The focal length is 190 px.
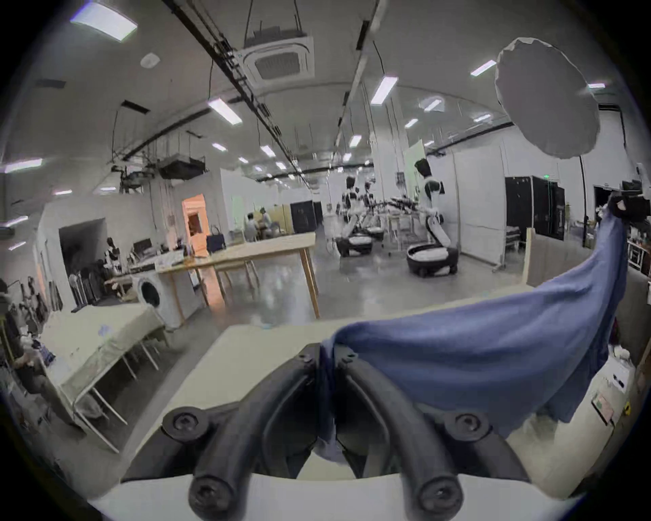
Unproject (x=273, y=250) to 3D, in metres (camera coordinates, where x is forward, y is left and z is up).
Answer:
(1.604, 0.450, 0.093)

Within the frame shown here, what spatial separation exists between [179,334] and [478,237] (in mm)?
4323

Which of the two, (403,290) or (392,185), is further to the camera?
(392,185)

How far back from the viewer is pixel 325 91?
4486 millimetres

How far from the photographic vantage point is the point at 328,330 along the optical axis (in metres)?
0.903

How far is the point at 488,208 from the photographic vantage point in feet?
6.882

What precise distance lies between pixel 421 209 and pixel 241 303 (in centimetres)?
258.6

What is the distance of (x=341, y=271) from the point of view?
311.0cm

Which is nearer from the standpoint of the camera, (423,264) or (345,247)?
(423,264)

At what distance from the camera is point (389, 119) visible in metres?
4.666

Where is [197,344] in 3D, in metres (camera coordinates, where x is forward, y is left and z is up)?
(1.532, 1.284, -0.827)

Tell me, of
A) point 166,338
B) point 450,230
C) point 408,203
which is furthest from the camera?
point 450,230

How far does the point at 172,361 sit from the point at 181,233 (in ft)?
21.715

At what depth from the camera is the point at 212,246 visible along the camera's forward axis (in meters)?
2.031

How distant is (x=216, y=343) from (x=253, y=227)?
5689 millimetres

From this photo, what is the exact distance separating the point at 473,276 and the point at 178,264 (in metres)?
3.554

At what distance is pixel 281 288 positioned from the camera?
2783mm

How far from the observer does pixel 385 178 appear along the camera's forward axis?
5.246 m

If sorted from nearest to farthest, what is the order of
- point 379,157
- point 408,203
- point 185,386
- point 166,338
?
point 185,386 → point 166,338 → point 408,203 → point 379,157

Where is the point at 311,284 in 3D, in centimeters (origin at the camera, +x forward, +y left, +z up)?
(173.6, 12.8, -21.0)

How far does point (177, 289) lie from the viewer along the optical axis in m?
1.850

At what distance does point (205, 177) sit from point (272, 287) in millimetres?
5562

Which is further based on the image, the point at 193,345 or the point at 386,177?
the point at 386,177
